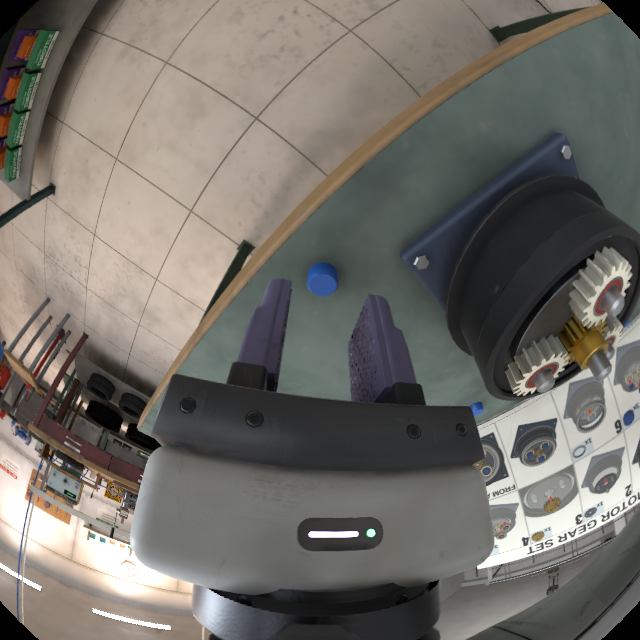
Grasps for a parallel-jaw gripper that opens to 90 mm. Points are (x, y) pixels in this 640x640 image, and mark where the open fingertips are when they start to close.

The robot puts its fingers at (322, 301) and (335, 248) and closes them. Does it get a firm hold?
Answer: Yes

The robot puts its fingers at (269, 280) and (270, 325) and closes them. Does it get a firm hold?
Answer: No

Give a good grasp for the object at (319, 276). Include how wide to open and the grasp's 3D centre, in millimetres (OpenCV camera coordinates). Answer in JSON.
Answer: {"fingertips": [[289, 275], [355, 277]], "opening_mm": 40, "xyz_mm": [2, -27, 156]}

